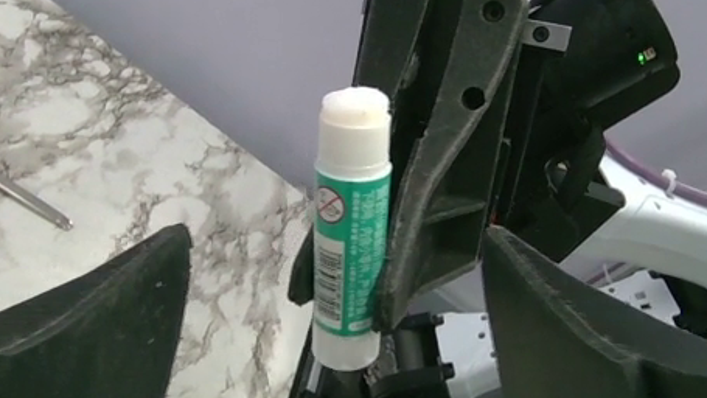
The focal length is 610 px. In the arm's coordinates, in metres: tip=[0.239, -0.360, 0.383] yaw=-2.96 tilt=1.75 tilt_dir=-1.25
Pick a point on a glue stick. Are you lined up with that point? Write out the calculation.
Glue stick: at (350, 227)
Spot straight below the gripper: below the picture
Offset right in the picture ≈ 0.003 m
Offset up in the picture ≈ 0.006 m
Picture right, in the arm's axes = (cos(yaw), sin(yaw)) = (cos(-2.96), sin(-2.96)) = (-0.984, -0.181)
Picture up, in the arm's axes = (-sin(yaw), cos(yaw)) = (0.181, -0.984)
Move = offset right · picture right + offset up · picture up = 0.003 · (-0.984, -0.181) + 0.006 · (0.181, -0.984) = (-0.002, -0.006) m
Target = tip + move = (0.239, -0.360) + (-0.002, -0.006) = (0.237, -0.366) m
Length of the move = √((-0.002)² + (-0.006)²) = 0.006 m
Lined up (within 0.02 m)? 0.006 < 0.02, so yes
